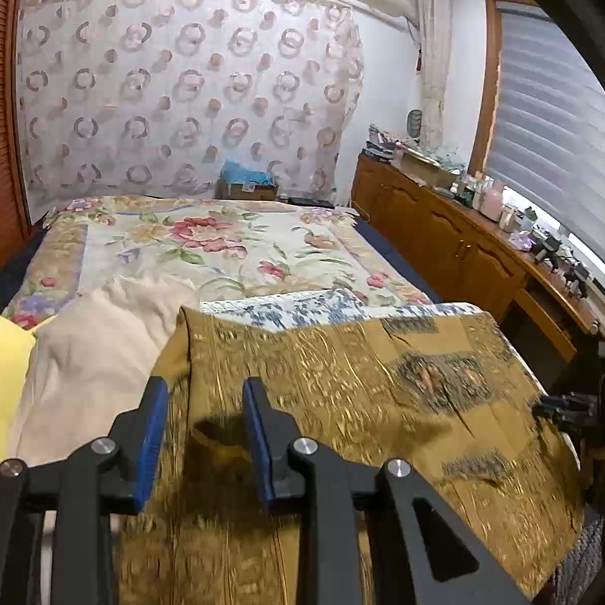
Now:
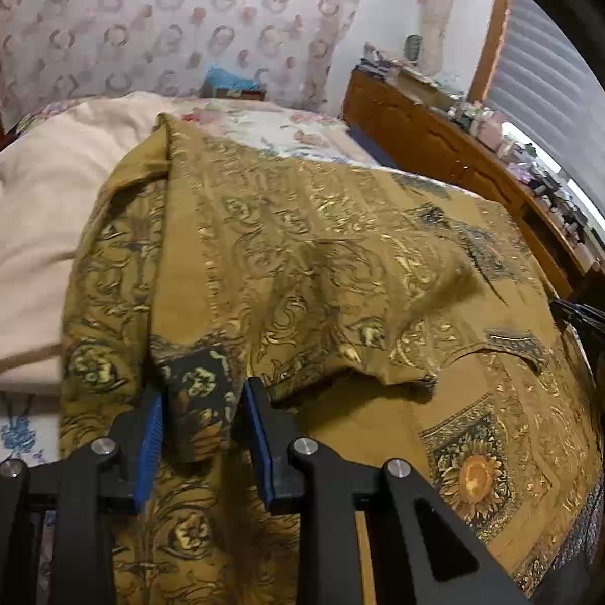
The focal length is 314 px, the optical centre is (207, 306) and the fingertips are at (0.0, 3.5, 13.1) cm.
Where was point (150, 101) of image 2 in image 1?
[172, 286]
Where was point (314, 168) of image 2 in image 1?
[309, 337]
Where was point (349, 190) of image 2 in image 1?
[337, 354]
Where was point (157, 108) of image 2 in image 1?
[179, 297]
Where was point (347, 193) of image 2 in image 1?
[335, 358]
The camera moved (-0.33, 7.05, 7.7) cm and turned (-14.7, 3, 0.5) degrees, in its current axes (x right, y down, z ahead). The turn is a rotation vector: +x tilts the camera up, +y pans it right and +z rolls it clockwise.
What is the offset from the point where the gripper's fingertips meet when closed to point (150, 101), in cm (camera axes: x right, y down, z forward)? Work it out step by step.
In image 1: (172, 286)
Lens distortion: too large to triangulate
Estimated depth ≈ 21.6 cm
Right of the camera ≈ -4.7 cm
Down from the camera ≈ -16.9 cm
Offset = (right, down, depth) - fingertips = (-4.7, -16.9, 21.6) - (0.0, 3.5, 13.1) = (-4.7, -20.4, 8.5) cm
Is that point where the fingertips would close? no
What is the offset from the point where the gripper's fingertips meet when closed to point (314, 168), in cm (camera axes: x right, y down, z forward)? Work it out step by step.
In image 1: (309, 337)
Lens distortion: too large to triangulate
Estimated depth ≈ 24.5 cm
Right of the camera ≈ 9.4 cm
Down from the camera ≈ -12.1 cm
Offset = (right, down, depth) - fingertips = (9.4, -12.1, 24.5) - (0.0, 3.5, 13.1) = (9.4, -15.6, 11.4) cm
Is that point where the fingertips would close? no
